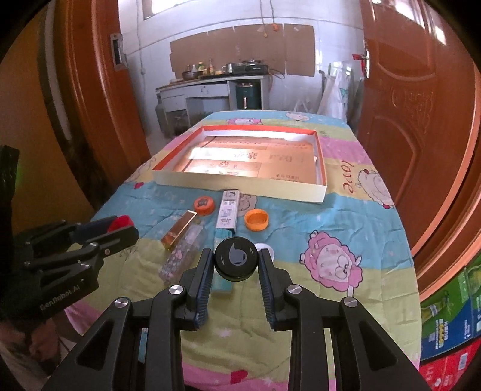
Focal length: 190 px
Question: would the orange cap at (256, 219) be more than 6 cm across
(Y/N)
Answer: N

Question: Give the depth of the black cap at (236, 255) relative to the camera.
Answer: about 11.6 cm

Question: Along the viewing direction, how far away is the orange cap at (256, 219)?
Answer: about 23.9 cm

